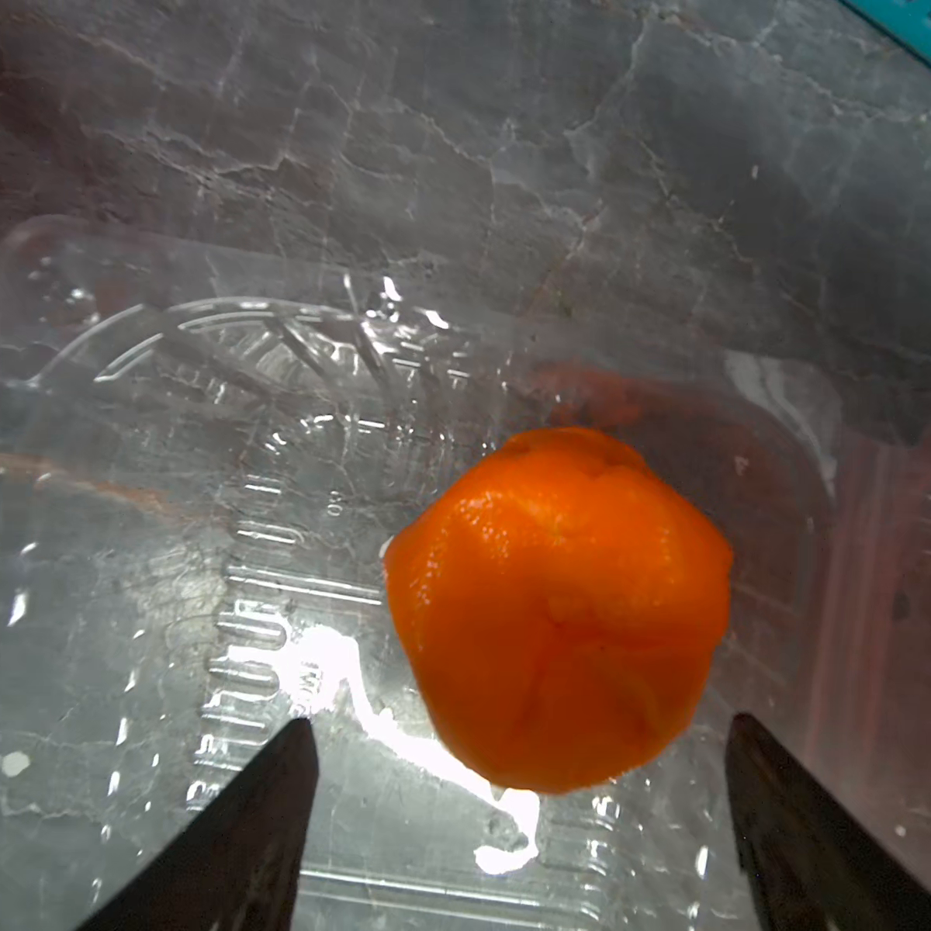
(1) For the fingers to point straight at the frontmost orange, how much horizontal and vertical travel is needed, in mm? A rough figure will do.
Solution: right by 8 mm and up by 24 mm
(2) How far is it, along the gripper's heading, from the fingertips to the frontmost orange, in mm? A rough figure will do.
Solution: approximately 18 mm
